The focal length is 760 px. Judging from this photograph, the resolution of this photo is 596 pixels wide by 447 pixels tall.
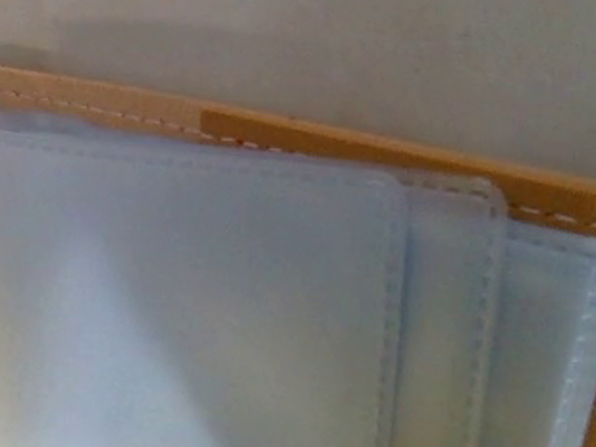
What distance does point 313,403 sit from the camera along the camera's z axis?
8.4cm

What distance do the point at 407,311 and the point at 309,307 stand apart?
10mm

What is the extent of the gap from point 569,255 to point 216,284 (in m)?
0.036

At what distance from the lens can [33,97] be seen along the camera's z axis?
0.099 metres

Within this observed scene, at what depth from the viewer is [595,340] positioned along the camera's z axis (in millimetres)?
76

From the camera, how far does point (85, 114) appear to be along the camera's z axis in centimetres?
9.6

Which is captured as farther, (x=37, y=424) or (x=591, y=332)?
(x=37, y=424)

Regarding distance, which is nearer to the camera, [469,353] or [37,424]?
[469,353]

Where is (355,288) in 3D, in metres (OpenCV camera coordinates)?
(0.006, 0.007, 0.080)

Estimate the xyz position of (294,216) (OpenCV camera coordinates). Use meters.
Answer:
(-0.001, -0.001, 0.080)

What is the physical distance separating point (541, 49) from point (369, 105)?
18 millimetres

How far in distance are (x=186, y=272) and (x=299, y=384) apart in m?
0.018

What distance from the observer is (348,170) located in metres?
0.078

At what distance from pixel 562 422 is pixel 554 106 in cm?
3.1

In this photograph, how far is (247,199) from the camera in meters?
0.082

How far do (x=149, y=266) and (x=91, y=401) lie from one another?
2.2 cm

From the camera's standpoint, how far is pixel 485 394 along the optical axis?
7.8 cm

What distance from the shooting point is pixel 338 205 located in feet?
0.257

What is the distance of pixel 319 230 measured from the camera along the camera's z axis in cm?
7.9

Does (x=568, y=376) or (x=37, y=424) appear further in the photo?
(x=37, y=424)

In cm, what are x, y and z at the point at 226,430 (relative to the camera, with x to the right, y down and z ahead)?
(-0.9, 2.5, 8.9)
